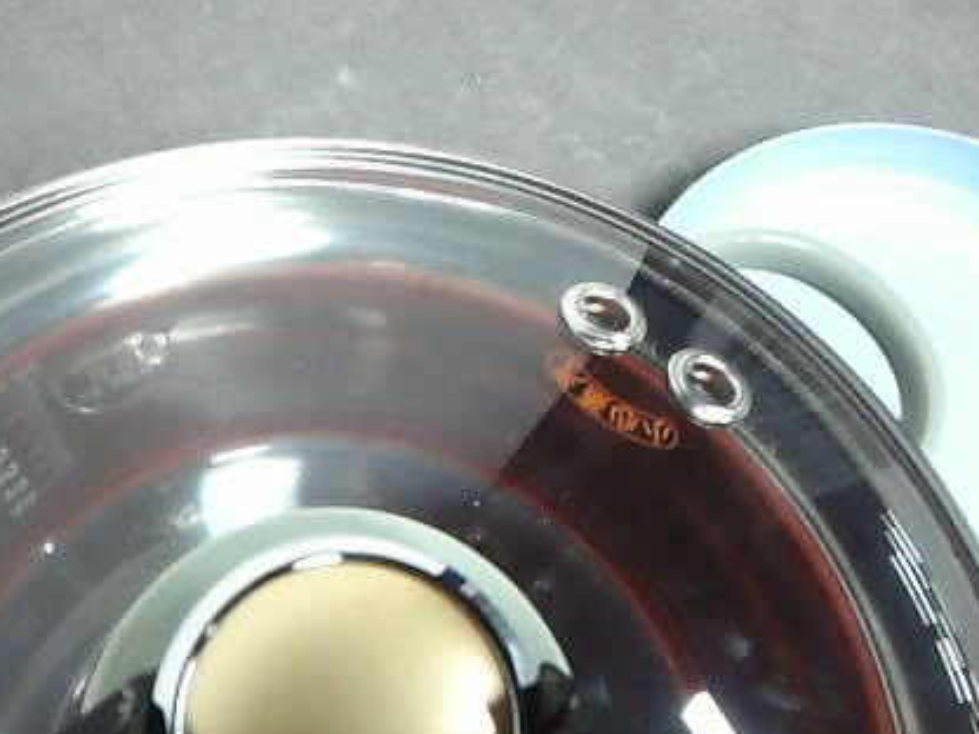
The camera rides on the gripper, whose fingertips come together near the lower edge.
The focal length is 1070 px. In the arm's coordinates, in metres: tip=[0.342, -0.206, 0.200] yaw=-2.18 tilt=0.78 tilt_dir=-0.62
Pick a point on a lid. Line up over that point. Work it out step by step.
Lid: at (196, 403)
Spot straight below the gripper: (346, 704)
Offset right in the image: about -0.028 m
Offset up in the image: about 0.067 m
Image right, in the arm's axes = (cos(yaw), sin(yaw)) = (cos(-2.18), sin(-2.18)) = (-0.572, -0.820)
Image up, in the arm's axes = (-sin(yaw), cos(yaw)) = (0.820, -0.572)
Move = offset right * image right + offset up * image up = -0.028 * (-0.572, -0.820) + 0.067 * (0.820, -0.572) = (0.071, -0.015) m
New position = tip + move = (0.342, -0.206) + (0.071, -0.015) = (0.413, -0.221) m
Length of the move = sqrt(0.071^2 + (-0.015)^2) = 0.073 m
Lined up already (within 0.02 m)? 0.073 >= 0.02, so no
